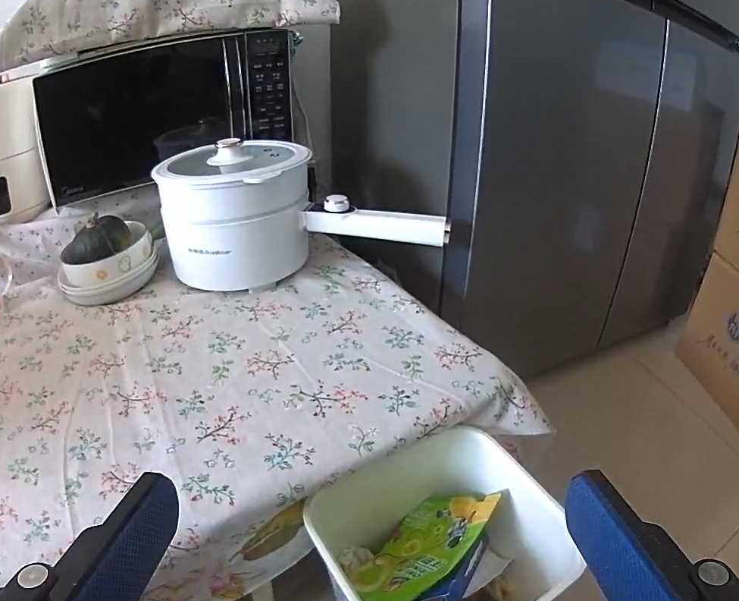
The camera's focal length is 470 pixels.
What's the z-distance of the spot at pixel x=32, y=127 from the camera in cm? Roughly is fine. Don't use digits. sixty-eight centimetres
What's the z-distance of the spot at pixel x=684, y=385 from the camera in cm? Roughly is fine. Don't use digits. ninety-four centimetres
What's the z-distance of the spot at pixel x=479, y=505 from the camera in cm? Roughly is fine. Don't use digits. forty-seven centimetres
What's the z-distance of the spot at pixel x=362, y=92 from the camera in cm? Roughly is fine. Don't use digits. ninety-one centimetres
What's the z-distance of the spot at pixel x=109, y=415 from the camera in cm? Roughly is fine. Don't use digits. forty-four centimetres
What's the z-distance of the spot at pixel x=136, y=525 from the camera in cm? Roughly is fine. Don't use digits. eight centimetres
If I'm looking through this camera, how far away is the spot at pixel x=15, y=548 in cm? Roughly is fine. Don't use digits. twenty-nine centimetres
